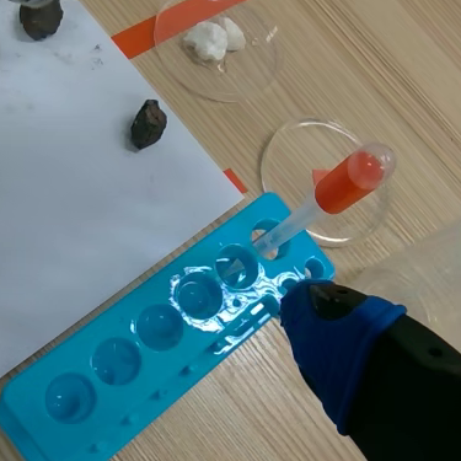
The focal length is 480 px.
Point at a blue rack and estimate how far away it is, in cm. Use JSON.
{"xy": [171, 348], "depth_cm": 19.7}
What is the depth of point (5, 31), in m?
0.296
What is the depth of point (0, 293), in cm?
25.4
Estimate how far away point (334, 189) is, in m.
0.155
